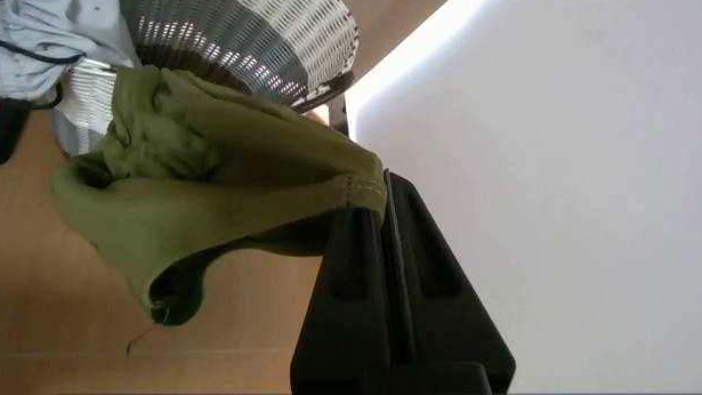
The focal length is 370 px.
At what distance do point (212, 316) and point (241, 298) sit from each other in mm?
70

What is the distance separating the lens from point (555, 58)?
699 millimetres

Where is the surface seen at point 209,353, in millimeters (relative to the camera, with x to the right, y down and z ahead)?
(-270, 298, 700)

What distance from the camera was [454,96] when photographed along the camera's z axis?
33.23 inches

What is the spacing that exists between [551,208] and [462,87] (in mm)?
337

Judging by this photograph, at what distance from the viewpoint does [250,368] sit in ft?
2.43

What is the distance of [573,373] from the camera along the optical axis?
559mm

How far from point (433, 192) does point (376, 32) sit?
0.48m

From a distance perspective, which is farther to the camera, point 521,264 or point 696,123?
point 521,264

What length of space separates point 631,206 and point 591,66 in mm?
259

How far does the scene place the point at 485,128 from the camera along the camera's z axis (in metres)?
0.78

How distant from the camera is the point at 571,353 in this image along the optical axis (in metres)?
0.57

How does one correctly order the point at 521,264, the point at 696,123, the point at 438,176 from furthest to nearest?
the point at 438,176
the point at 521,264
the point at 696,123

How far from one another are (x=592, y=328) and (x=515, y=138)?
364mm

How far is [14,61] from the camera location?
12.95 inches

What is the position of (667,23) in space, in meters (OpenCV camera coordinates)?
(0.501, -0.276, 0.580)

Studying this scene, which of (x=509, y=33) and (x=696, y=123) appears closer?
(x=696, y=123)

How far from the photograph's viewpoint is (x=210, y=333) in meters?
0.71

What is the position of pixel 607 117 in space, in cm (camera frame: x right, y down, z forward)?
(43.6, -13.6, 62.1)

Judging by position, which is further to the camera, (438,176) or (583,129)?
(438,176)

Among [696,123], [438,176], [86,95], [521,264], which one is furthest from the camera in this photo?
[438,176]

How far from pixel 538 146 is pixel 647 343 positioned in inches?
14.10

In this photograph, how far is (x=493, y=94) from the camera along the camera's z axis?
0.78 meters
